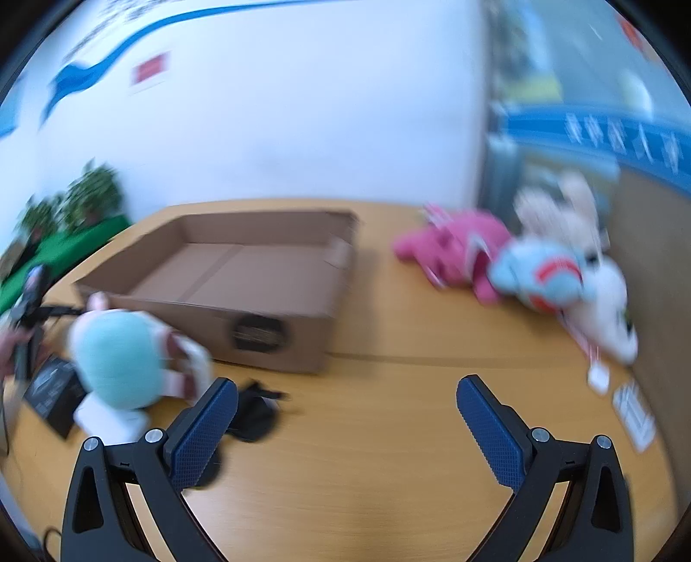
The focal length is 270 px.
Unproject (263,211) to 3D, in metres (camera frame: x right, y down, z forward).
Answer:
(-0.179, -0.192, 0.533)

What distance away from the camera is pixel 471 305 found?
0.404m

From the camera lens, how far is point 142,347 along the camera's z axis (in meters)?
0.180

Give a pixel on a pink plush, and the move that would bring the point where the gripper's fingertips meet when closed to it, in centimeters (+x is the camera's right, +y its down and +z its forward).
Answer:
(454, 255), offset (17.6, -10.9, 27.5)

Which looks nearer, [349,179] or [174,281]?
[174,281]

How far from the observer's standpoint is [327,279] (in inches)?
17.37

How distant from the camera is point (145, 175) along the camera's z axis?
92.0 cm

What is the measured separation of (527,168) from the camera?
612mm

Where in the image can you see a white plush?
(605,311)

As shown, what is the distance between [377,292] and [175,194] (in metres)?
1.122

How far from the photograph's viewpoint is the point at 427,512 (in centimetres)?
15.7

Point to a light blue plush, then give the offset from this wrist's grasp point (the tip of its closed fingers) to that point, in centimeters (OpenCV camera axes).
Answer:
(540, 277), offset (27.0, -6.9, 16.8)

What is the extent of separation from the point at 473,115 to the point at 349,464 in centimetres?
109.2

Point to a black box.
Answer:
[54,389]

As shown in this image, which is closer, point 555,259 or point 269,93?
point 555,259

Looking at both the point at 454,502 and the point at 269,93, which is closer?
the point at 454,502

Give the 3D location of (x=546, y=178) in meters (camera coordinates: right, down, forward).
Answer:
(0.560, -0.340, 0.526)

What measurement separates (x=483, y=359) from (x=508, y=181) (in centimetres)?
77.6

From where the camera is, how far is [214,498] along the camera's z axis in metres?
0.157

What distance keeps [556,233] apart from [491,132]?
642mm

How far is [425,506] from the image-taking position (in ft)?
0.530
